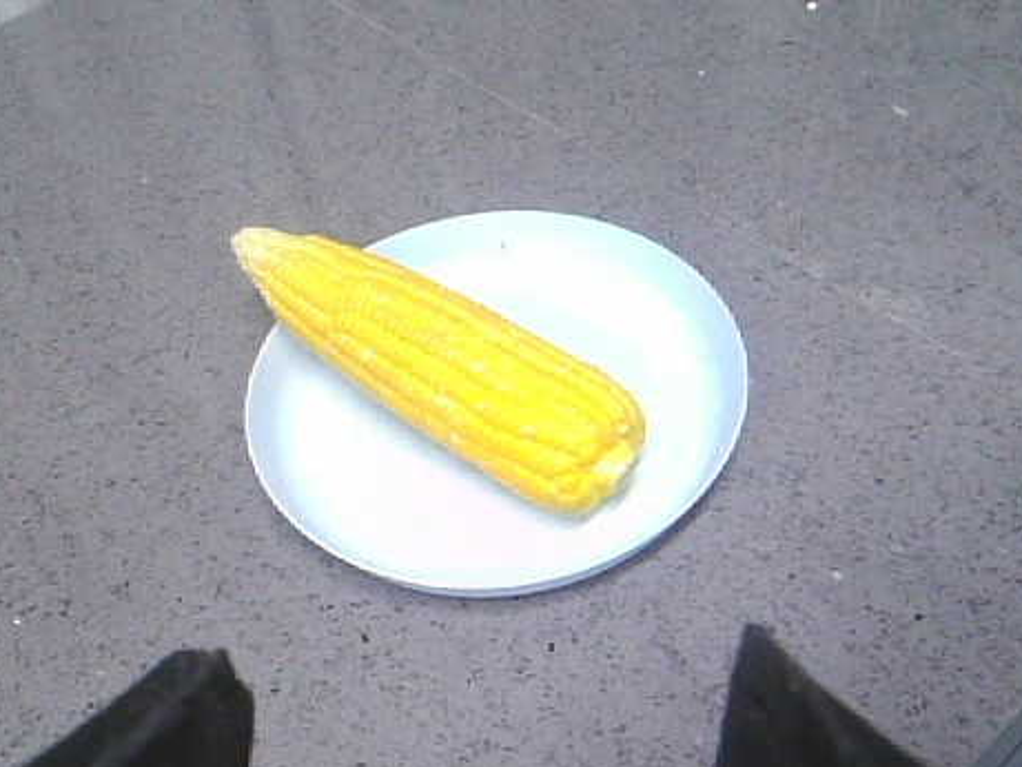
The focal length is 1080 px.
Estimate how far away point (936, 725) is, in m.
0.321
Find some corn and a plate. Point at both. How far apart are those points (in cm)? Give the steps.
Corn: at (519, 408), depth ≈ 35.6 cm
Plate: at (362, 482), depth ≈ 39.3 cm
Difference in the image plane ≈ 6.1 cm
Depth difference = 39.3 − 35.6 = 3.7 cm
Straight-line distance = √(difference in the image plane² + depth difference²) = √(6.1² + 3.7²) = 7.1 cm
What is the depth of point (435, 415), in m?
0.368
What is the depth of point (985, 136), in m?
0.482
